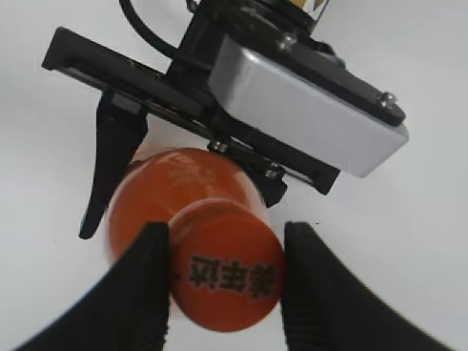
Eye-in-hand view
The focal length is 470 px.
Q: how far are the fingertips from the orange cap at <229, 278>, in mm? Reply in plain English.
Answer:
From the fingertips, the distance to the orange cap at <229, 278> comes to 12 mm.
